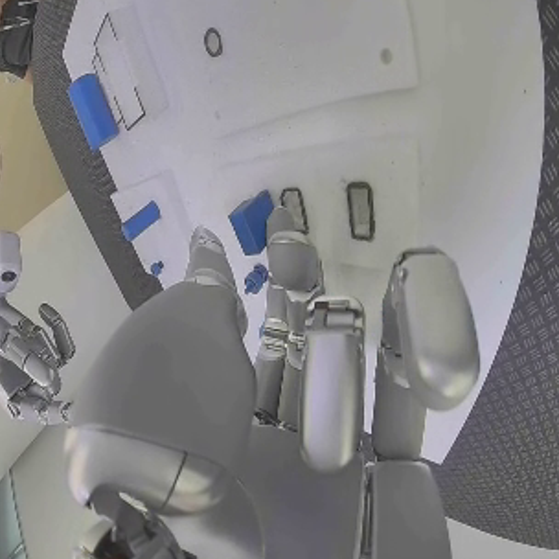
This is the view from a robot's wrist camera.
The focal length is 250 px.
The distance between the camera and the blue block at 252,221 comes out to one hundred twenty-six millimetres.
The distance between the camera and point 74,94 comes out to one hundred fifty-two millimetres.
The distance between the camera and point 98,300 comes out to one thousand two hundred twenty-four millimetres.
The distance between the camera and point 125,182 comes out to two hundred forty-four millimetres.
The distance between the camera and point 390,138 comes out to ninety-one millimetres.
